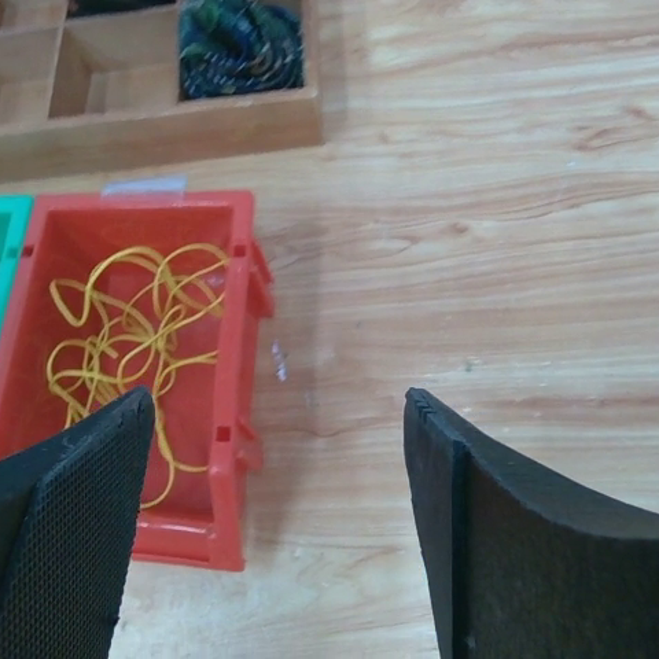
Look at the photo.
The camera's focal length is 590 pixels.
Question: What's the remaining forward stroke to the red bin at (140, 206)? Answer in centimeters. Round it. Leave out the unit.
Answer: 16

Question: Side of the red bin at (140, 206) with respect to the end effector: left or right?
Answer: left

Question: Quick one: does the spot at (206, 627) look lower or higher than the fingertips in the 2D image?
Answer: lower

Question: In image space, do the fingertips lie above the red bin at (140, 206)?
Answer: no

